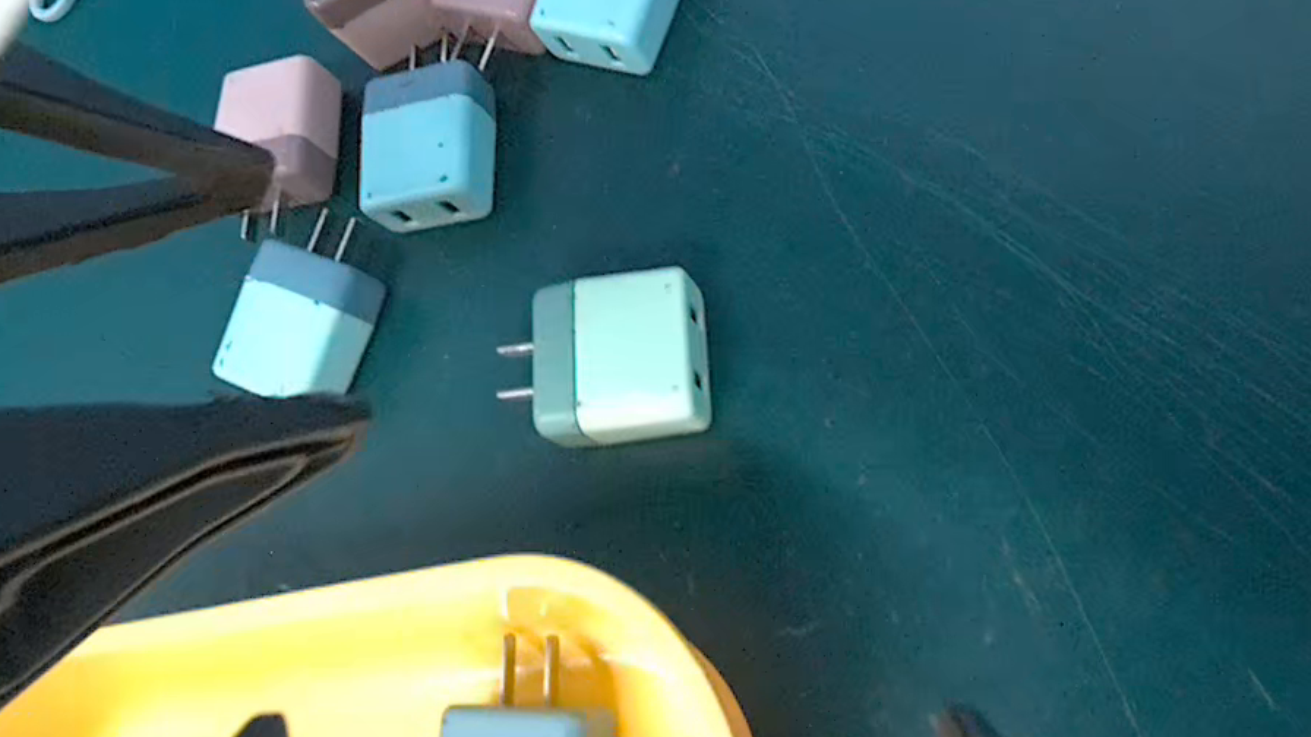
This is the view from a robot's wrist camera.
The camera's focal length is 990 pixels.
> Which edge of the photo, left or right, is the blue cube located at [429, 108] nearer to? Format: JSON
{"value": "left"}
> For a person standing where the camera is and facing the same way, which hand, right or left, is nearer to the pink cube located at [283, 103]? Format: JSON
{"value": "left"}
